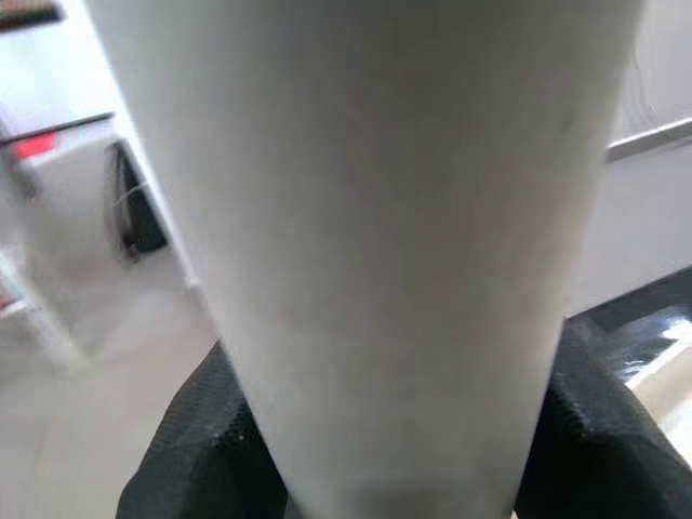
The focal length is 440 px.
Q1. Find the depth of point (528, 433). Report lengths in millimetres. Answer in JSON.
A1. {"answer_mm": 60}

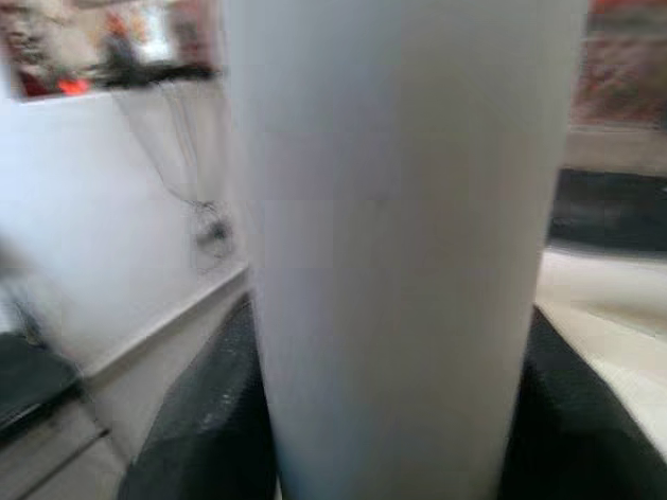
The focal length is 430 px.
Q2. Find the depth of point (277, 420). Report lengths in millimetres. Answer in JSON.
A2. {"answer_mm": 61}

